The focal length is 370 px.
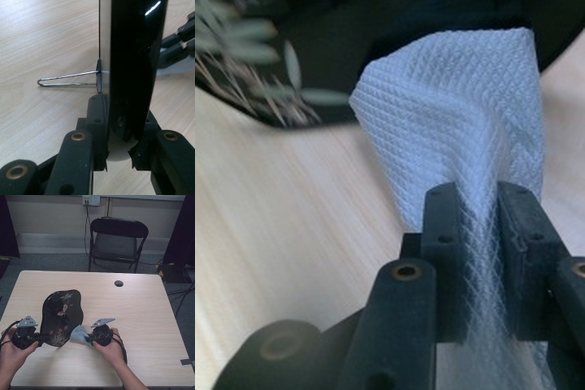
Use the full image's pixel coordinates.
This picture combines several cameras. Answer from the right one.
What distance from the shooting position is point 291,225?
0.509 ft

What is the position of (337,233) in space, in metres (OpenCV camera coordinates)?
(-0.020, 0.015, 0.147)

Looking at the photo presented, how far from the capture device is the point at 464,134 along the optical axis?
0.337 ft

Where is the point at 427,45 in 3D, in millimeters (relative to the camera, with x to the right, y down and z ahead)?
(11, -43, 105)

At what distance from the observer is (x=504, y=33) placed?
100 millimetres

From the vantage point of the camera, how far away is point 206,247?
0.534 feet

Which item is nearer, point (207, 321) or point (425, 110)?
point (425, 110)

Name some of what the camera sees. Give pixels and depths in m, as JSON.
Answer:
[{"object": "cloth", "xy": [459, 117], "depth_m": 0.103}, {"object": "plate", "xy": [290, 66], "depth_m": 0.141}]

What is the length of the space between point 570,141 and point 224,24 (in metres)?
0.13

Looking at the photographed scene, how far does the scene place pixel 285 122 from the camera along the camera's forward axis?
0.17 m

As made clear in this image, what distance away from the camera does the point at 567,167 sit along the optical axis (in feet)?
0.42

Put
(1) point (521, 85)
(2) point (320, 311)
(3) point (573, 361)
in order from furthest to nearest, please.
(2) point (320, 311) → (1) point (521, 85) → (3) point (573, 361)

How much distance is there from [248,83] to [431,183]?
87mm

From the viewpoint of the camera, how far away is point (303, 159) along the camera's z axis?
0.554 feet

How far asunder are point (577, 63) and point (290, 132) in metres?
0.13

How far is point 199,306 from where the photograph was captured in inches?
5.96

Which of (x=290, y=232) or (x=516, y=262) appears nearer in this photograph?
(x=516, y=262)
